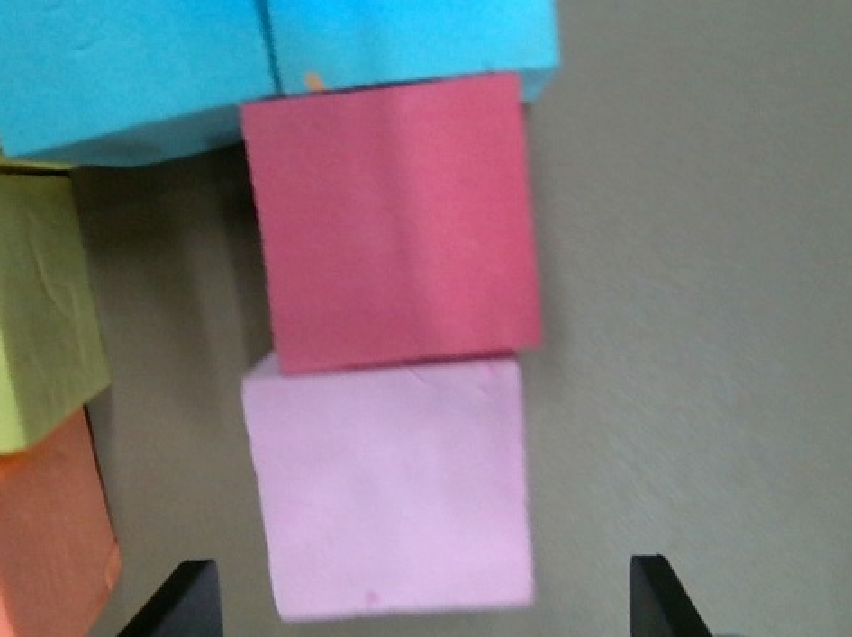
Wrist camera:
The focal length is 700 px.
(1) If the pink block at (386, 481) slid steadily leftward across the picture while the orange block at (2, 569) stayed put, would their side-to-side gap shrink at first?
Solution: Yes.
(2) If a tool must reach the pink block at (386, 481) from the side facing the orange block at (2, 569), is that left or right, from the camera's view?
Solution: Left.
